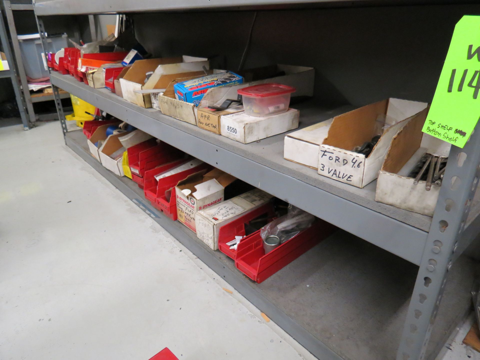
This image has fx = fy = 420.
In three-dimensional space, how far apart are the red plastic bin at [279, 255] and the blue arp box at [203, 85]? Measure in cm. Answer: Looks like 55.9cm.
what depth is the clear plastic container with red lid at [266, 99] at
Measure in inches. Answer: That's 44.2in.
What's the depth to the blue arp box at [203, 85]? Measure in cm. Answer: About 127.1cm.
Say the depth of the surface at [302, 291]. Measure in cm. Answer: 118.1cm or so.
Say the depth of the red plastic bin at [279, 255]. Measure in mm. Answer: The depth is 1221mm.
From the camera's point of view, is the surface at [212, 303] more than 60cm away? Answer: yes
